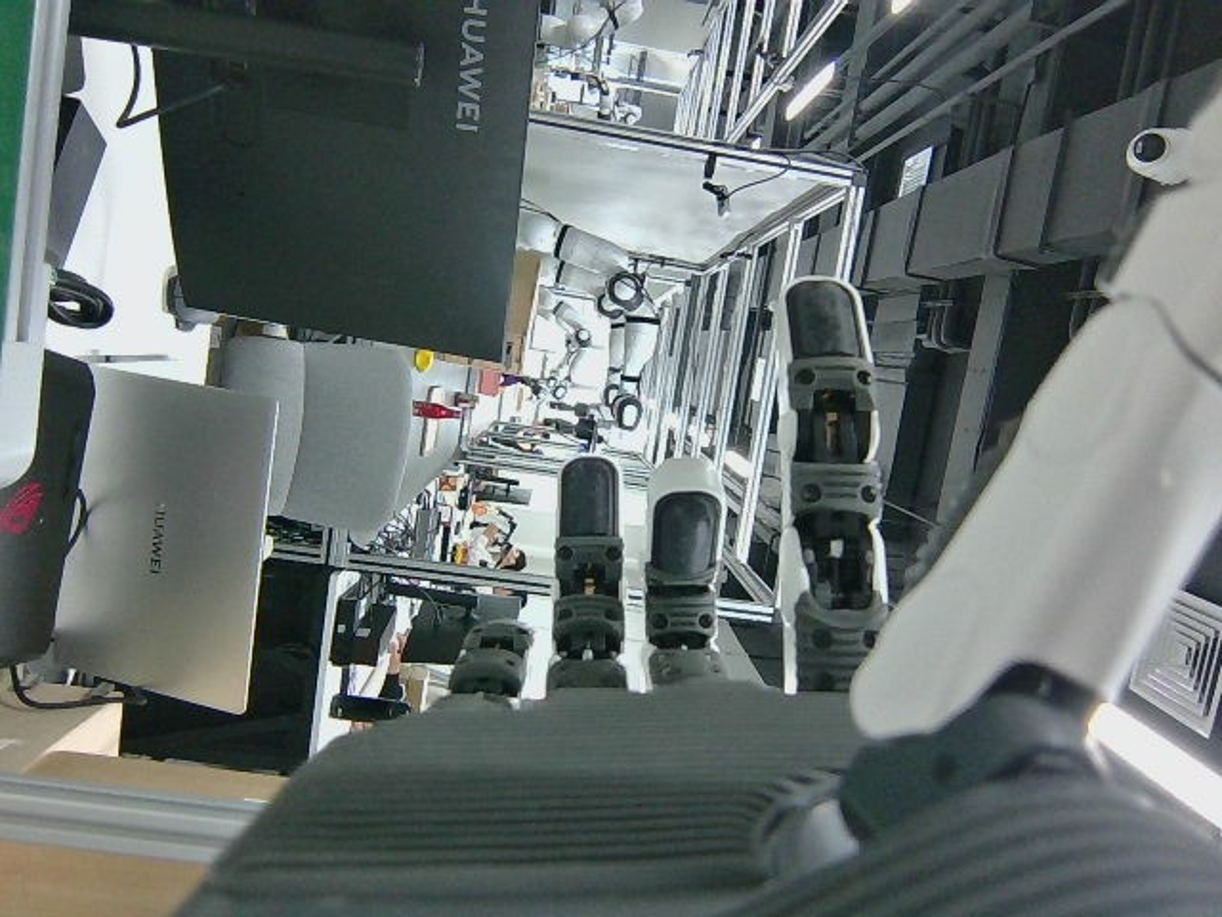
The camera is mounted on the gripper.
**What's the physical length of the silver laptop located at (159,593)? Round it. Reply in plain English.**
close to 12 inches

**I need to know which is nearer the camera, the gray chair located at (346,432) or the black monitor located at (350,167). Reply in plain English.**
Closer: the black monitor

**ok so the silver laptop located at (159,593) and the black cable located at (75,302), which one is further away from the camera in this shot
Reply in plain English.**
The silver laptop, it's more distant.

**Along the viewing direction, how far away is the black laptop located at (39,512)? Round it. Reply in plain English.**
Roughly 30 inches.

